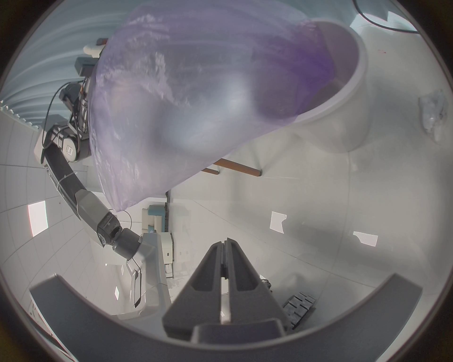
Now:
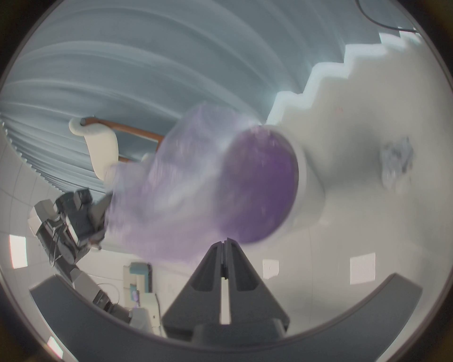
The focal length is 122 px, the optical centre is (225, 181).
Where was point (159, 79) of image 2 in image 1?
out of view
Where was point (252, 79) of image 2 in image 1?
out of view
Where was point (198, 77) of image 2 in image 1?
out of view
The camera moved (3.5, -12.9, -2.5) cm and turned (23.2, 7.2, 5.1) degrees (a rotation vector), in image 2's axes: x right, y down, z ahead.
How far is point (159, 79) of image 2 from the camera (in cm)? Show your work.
Match in image 1: out of view, so can't triangulate
Depth by eye: about 33.2 cm
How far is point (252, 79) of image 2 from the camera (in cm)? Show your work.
Match in image 1: out of view, so can't triangulate
Depth by eye: about 37.0 cm
